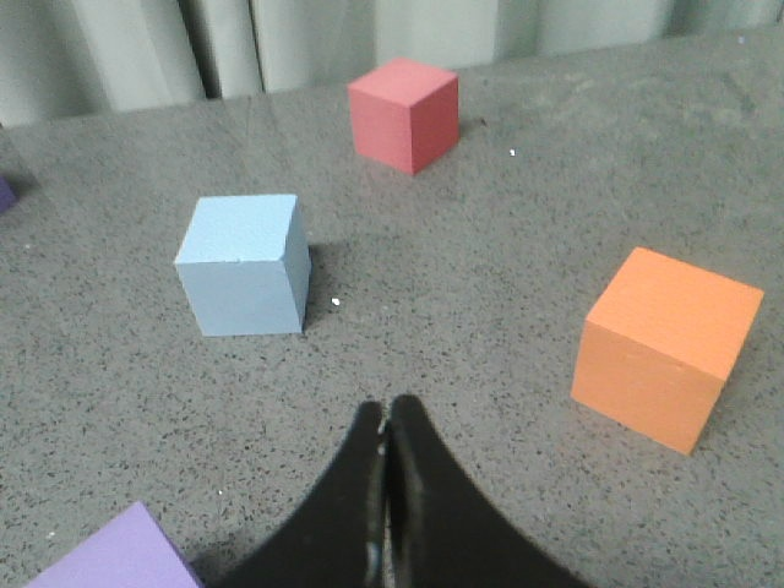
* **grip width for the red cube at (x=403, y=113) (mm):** 85
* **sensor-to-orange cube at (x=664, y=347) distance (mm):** 255
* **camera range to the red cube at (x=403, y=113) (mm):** 434
